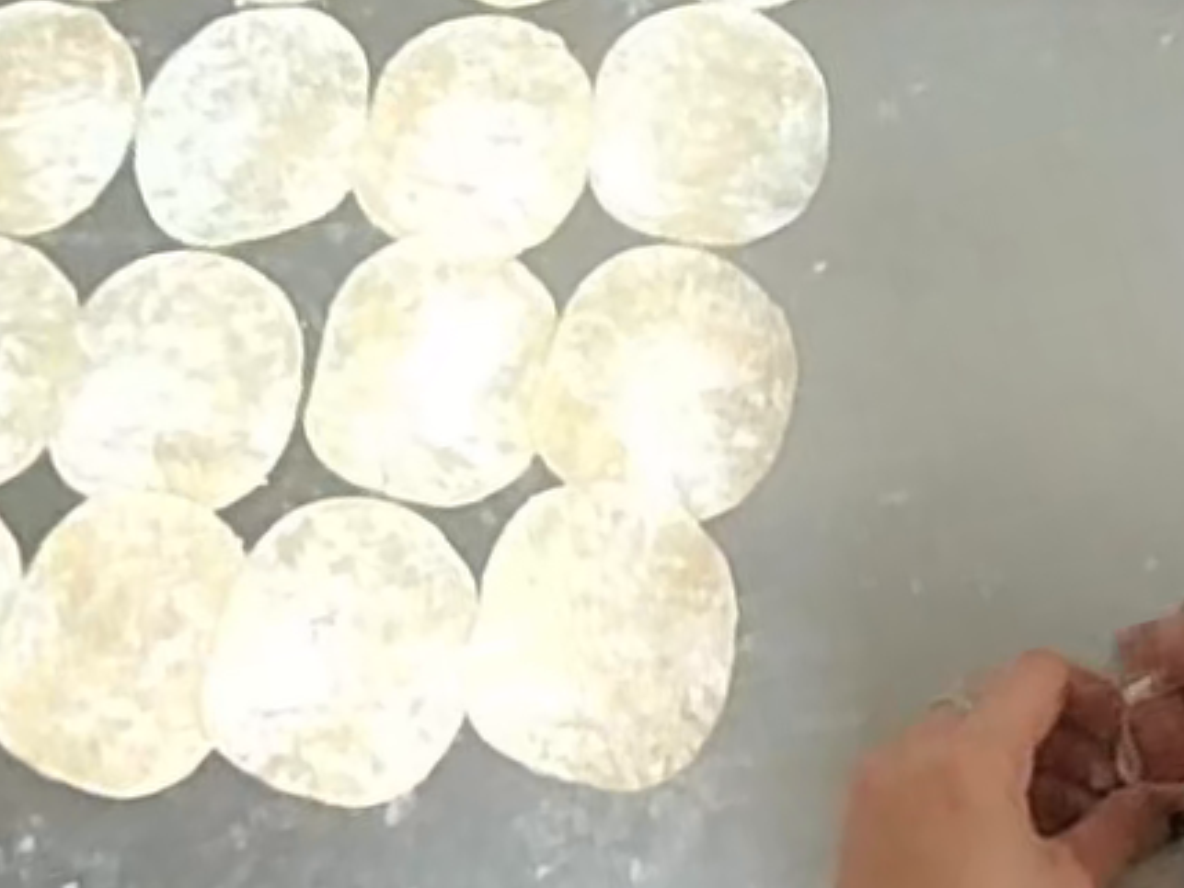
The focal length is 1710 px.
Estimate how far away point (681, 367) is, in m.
0.530
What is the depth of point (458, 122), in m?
0.564
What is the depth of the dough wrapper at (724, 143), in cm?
56.4
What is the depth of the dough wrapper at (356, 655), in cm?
50.4
